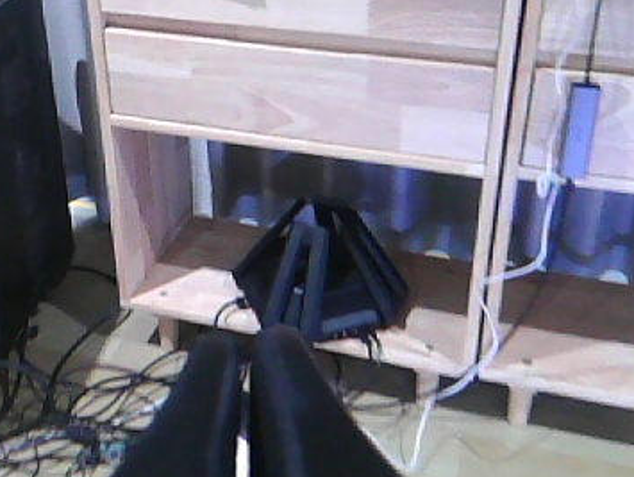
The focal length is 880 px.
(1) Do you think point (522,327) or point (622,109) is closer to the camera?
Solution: point (622,109)
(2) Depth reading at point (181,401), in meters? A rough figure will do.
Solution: 0.1 metres
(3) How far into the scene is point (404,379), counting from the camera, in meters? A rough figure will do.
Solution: 1.5 metres
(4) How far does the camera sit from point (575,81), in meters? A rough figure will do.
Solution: 1.1 metres
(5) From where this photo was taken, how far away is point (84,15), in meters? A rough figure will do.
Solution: 1.7 metres
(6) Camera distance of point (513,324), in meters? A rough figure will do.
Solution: 1.5 metres
